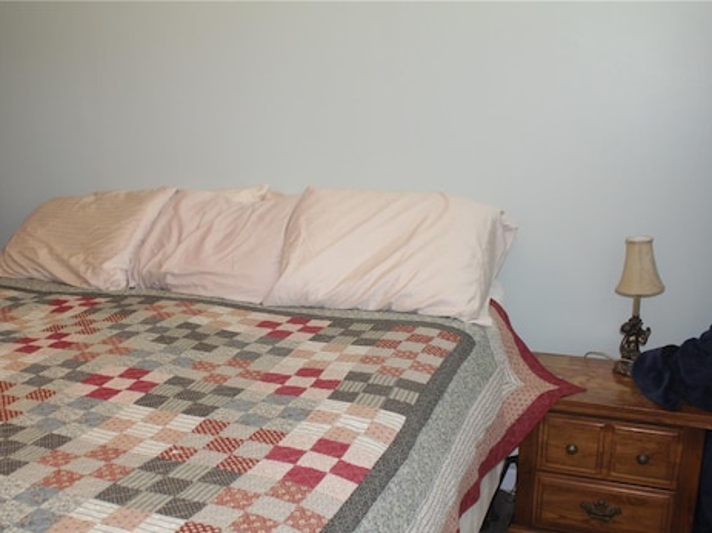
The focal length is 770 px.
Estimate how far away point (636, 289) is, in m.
2.096
